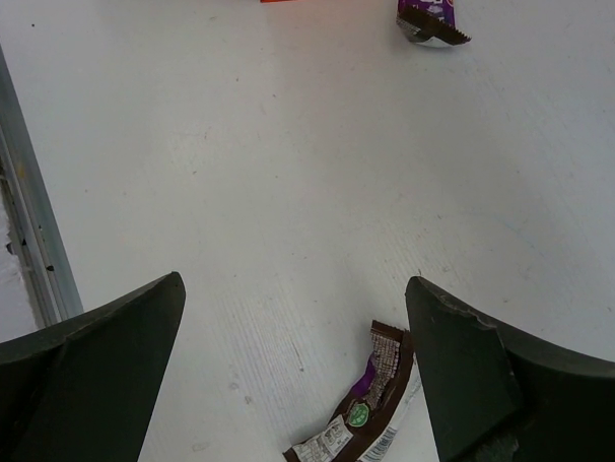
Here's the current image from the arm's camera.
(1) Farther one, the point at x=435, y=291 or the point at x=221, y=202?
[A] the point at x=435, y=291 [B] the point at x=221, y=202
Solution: [B]
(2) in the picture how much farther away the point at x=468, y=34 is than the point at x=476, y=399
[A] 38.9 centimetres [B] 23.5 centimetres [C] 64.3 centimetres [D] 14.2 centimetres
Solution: [B]
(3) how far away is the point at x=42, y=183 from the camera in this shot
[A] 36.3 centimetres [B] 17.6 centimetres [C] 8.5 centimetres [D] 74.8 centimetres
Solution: [A]
